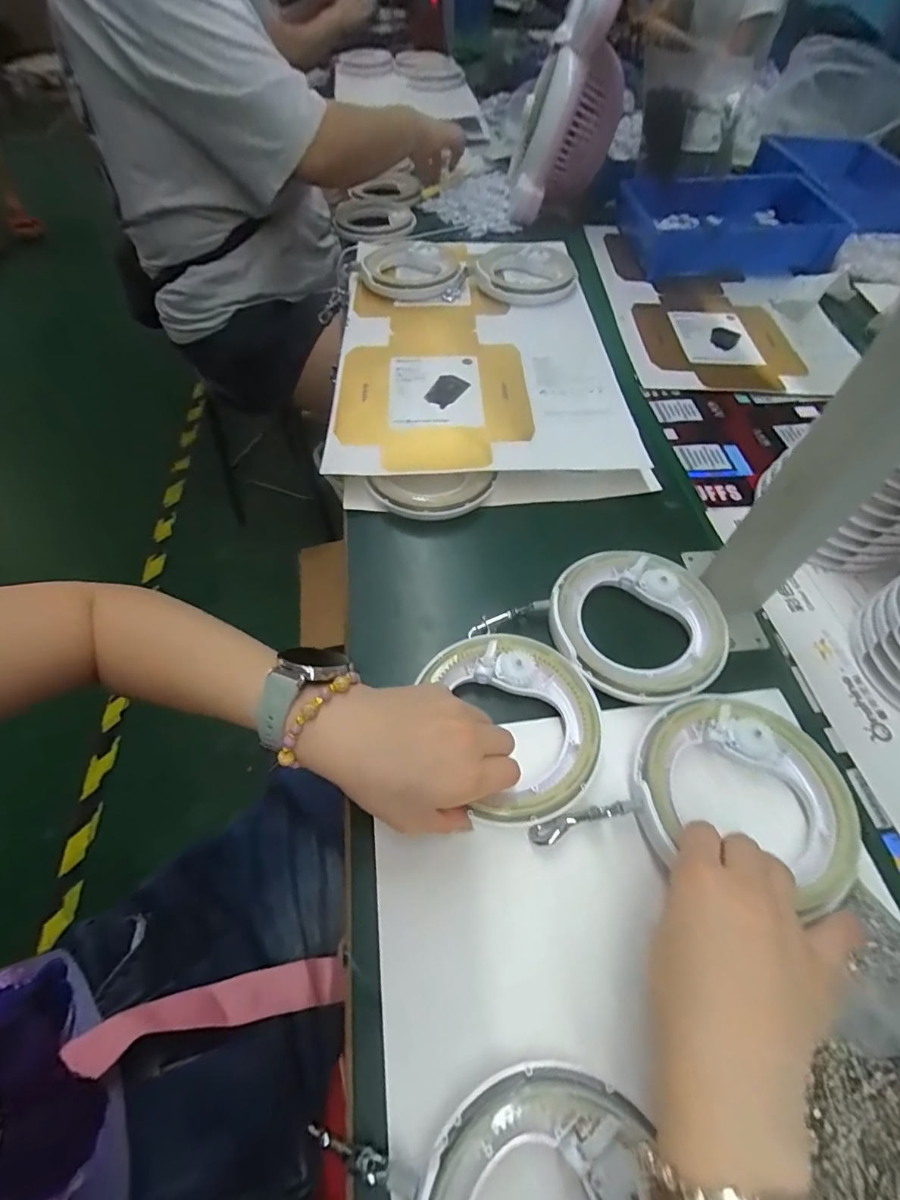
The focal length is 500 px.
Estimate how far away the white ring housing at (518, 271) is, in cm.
66.2
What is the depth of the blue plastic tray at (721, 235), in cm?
78.9
